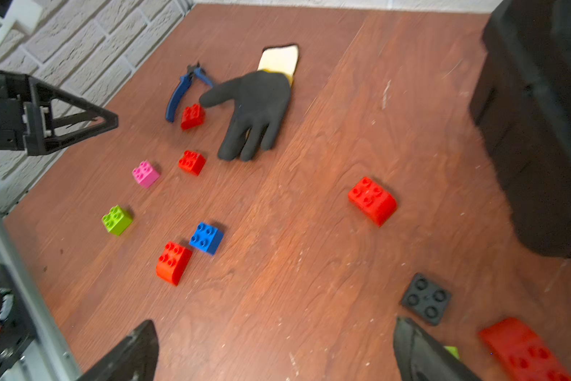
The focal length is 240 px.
Across the image, toward the lime green brick near 117,220, which way does the blue brick near 207,238 need to go? Left or right?
A) left
B) right
Answer: A
Moving forward 10cm, would the gripper's fingertips stop short of the lime green brick near 117,220?
A) No
B) Yes
Answer: B
